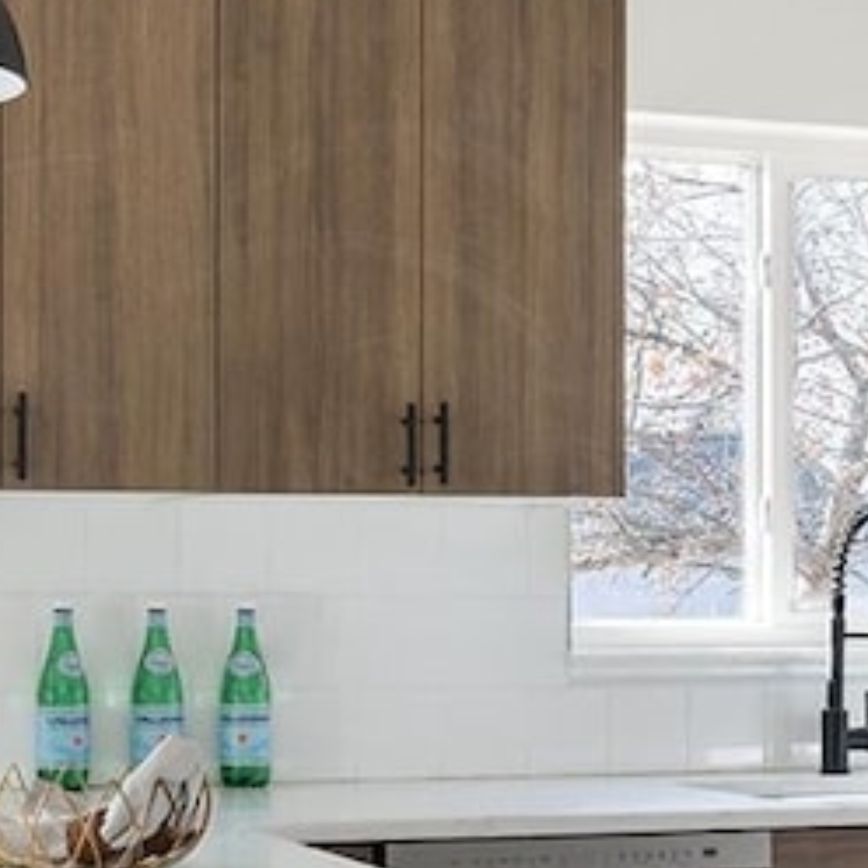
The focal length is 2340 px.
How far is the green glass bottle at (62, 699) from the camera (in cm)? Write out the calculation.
Edge pixels: (63, 605), (63, 790)
Actual size ≈ 30.2 cm
Size in the image = 790 − 605 = 185 px
Distance = focal length × actual size ÷ size in the image = 2340 × 30.2 ÷ 185 = 382.0 cm
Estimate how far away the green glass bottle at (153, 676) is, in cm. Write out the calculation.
Edge pixels: (152, 605), (145, 760)
Actual size ≈ 25.7 cm
Size in the image = √((152 − 145)² + (760 − 605)²) = 155 px
Distance = focal length × actual size ÷ size in the image = 2340 × 25.7 ÷ 155 = 388.0 cm
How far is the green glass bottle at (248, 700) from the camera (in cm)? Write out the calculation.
Edge pixels: (245, 607), (245, 792)
Actual size ≈ 30.8 cm
Size in the image = 792 − 607 = 185 px
Distance = focal length × actual size ÷ size in the image = 2340 × 30.8 ÷ 185 = 389.6 cm
